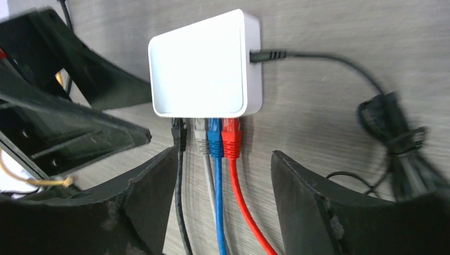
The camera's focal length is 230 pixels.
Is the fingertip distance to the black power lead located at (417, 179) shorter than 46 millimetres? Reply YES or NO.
NO
